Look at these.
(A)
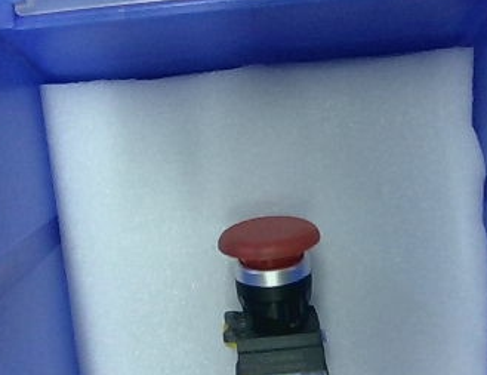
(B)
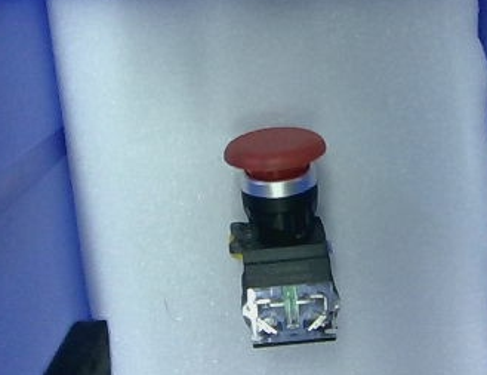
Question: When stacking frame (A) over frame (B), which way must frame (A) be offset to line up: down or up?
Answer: Up

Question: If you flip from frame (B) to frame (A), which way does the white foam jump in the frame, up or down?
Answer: Down

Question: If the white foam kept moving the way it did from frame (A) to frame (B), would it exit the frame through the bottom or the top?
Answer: The top

